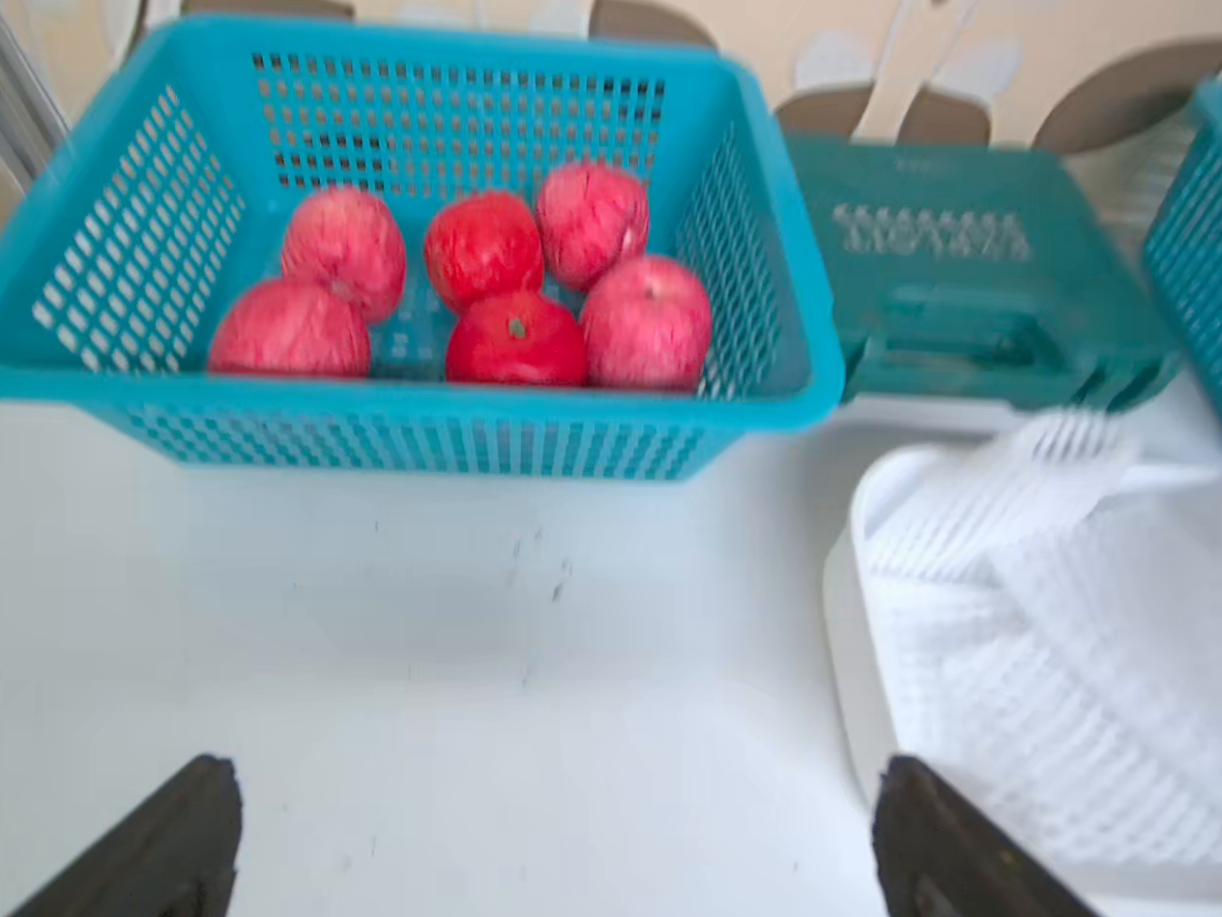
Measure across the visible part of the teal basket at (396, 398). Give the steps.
Physical span ≈ 35.6 cm
Opposite edges: (4, 231), (822, 268)
Span in pixels = √((822 − 4)² + (268 − 231)²) = 819 px
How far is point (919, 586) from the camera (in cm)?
29.8
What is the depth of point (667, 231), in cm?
43.9
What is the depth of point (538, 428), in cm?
28.7
